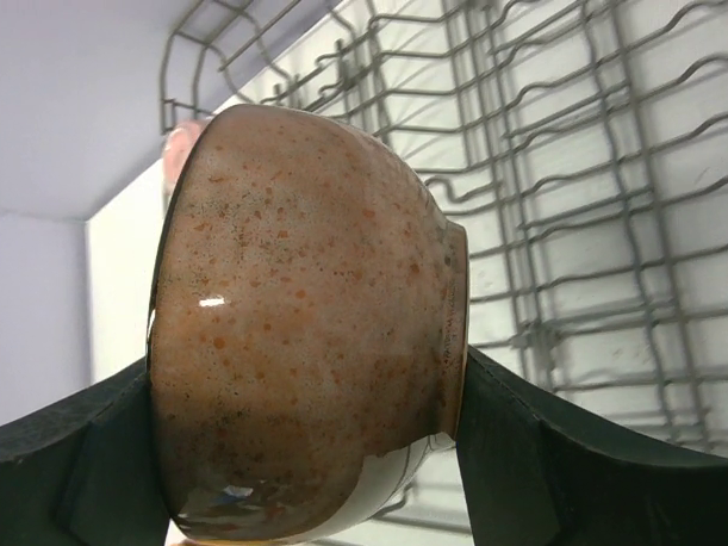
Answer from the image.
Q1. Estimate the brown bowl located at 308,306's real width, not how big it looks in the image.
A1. 2.7 inches.

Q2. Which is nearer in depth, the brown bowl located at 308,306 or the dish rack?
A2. The brown bowl.

